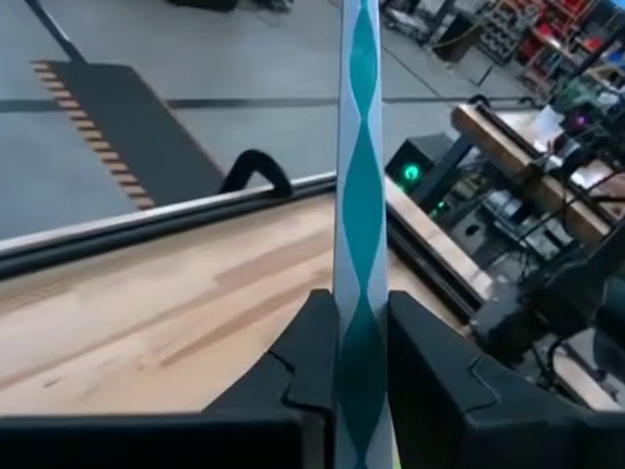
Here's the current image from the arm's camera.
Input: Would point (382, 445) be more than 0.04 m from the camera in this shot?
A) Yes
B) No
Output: A)
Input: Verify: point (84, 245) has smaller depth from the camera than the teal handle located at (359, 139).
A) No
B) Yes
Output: A)
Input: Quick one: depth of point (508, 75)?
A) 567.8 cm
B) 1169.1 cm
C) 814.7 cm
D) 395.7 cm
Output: A)
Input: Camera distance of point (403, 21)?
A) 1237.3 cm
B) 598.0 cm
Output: B)
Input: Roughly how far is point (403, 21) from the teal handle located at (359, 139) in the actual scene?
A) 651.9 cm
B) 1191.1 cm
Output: A)
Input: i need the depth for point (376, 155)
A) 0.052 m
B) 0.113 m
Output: B)
